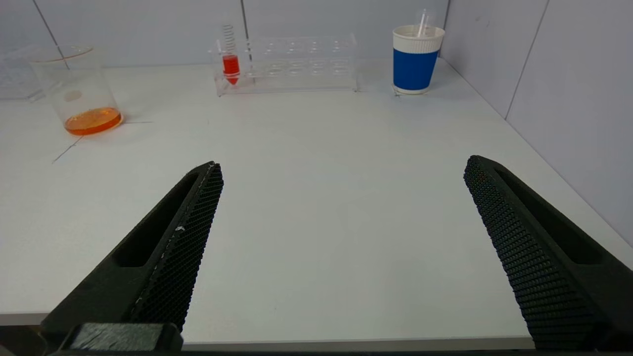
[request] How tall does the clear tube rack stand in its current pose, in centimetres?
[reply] 3.5
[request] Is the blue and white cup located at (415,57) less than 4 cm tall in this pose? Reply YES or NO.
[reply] NO.
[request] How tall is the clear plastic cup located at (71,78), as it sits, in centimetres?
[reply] 10.4
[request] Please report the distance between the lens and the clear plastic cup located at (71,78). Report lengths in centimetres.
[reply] 40.7
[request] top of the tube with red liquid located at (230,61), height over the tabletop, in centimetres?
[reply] 10.2
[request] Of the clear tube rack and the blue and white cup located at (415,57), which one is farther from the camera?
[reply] clear tube rack
